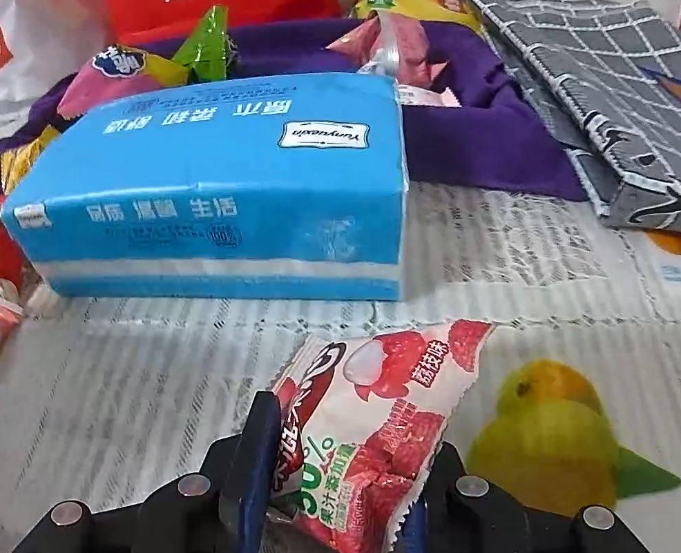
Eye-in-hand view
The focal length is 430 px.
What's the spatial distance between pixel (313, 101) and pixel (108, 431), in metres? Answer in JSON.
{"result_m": 0.135}
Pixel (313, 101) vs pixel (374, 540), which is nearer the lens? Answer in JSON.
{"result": "pixel (374, 540)"}
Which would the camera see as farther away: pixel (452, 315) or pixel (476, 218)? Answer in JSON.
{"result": "pixel (476, 218)"}
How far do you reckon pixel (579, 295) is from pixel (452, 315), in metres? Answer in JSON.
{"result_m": 0.057}
